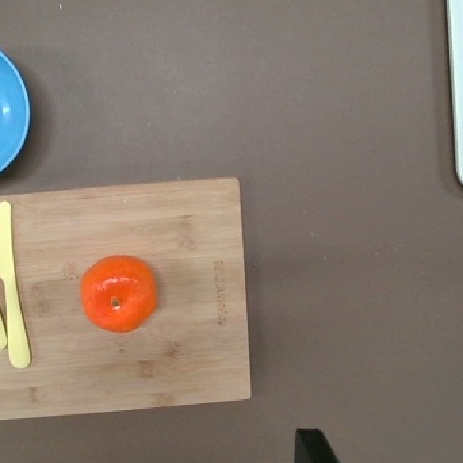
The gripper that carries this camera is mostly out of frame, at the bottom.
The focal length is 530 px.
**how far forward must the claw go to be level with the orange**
~0.322 m

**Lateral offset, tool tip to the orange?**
left 0.043 m

